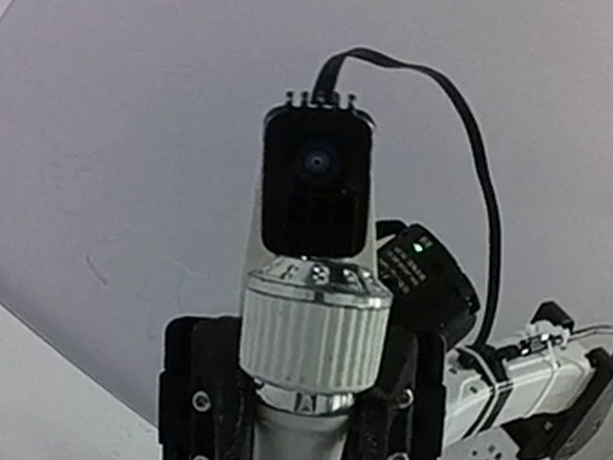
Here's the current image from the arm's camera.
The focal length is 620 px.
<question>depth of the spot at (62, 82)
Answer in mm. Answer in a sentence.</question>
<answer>The spot at (62, 82) lies at roughly 720 mm from the camera.</answer>
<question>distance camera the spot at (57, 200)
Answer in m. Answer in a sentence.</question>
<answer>From where the picture was taken, the spot at (57, 200) is about 0.748 m away.</answer>
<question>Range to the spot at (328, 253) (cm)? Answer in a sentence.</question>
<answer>From the lens, the spot at (328, 253) is about 20.0 cm away.</answer>
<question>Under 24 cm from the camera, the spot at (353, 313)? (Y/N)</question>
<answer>Y</answer>
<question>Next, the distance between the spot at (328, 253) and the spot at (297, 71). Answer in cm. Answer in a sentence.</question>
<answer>distance from the spot at (328, 253) to the spot at (297, 71) is roughly 54.4 cm</answer>
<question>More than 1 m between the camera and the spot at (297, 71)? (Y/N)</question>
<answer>N</answer>
